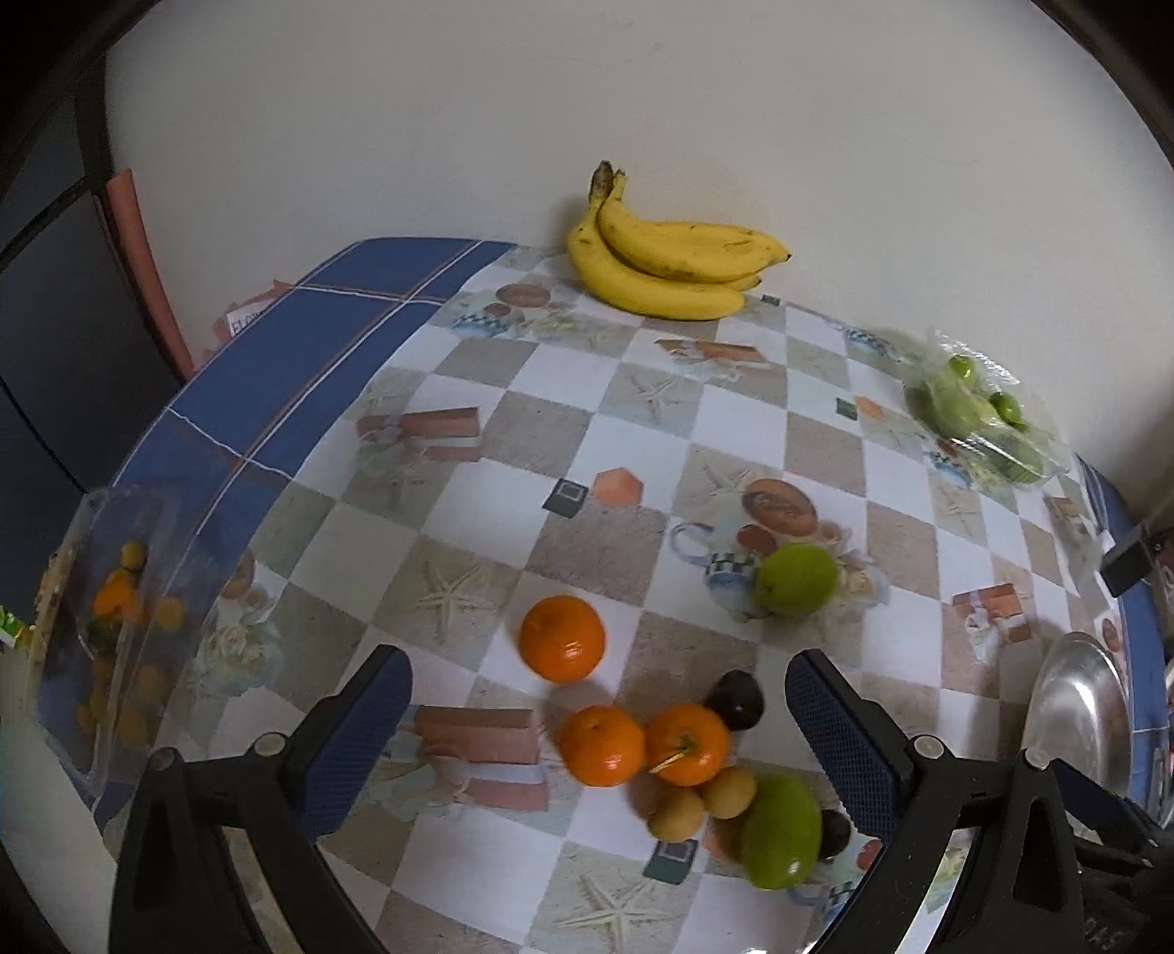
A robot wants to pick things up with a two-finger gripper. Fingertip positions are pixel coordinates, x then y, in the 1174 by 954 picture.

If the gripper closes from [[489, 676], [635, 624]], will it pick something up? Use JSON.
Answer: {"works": true}

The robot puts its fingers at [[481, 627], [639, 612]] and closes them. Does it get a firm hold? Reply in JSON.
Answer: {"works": true}

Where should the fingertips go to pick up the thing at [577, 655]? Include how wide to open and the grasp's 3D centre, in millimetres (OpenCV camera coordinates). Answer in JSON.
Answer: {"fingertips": [[500, 649], [626, 643]], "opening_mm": 59, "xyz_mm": [-15, 61, 205]}

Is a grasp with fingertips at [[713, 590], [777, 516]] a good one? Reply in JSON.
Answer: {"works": false, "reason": "slips"}

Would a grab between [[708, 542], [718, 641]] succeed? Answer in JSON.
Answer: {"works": false, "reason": "misses"}

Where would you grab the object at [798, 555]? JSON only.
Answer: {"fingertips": [[729, 616], [842, 567]]}

